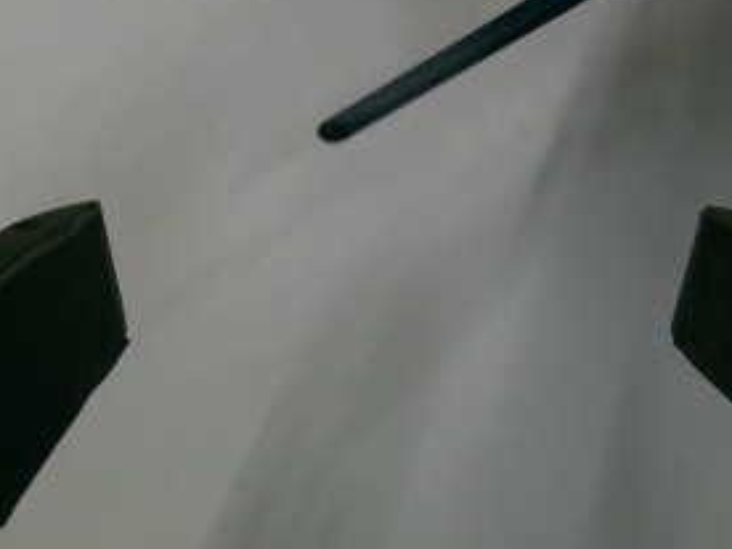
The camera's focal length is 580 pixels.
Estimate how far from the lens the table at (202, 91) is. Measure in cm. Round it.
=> 20 cm.
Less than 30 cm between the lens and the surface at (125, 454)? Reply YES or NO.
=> YES.
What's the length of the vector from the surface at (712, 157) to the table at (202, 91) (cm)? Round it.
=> 18 cm.
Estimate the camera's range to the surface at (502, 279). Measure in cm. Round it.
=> 18 cm.
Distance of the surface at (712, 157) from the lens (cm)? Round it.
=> 20 cm.
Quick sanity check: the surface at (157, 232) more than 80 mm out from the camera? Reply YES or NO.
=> YES.
